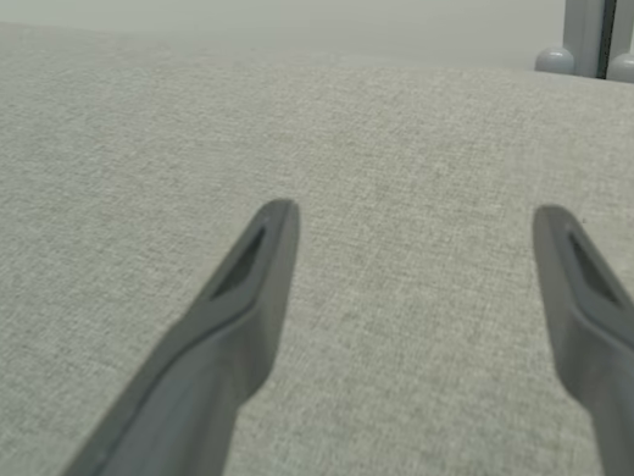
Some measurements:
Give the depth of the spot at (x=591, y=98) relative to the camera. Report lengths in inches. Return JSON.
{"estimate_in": 10}
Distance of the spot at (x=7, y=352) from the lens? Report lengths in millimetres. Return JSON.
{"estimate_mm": 195}
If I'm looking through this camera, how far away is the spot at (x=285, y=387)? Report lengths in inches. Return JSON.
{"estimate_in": 6}
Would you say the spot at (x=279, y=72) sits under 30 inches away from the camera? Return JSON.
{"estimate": true}
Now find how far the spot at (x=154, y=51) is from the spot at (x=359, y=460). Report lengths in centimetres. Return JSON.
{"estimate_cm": 32}
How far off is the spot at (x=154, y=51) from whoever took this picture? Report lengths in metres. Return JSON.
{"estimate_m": 0.39}
